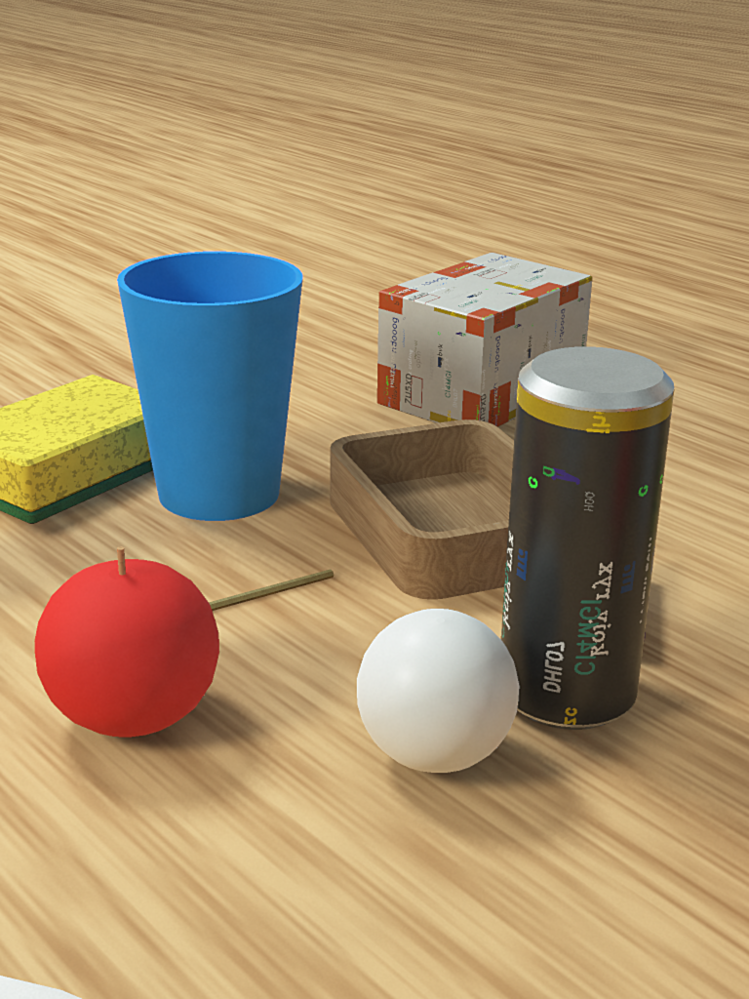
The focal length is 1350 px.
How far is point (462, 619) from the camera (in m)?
0.465
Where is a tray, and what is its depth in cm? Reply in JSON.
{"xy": [431, 498], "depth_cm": 67.0}
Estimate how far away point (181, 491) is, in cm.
64.5
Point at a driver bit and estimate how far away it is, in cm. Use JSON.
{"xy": [271, 589], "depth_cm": 58.7}
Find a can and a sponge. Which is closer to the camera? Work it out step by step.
Can: at (583, 531), depth ≈ 46.2 cm
Sponge: at (69, 447), depth ≈ 64.9 cm
Depths: 46.2 < 64.9
Closer to the camera: can
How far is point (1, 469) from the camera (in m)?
0.642
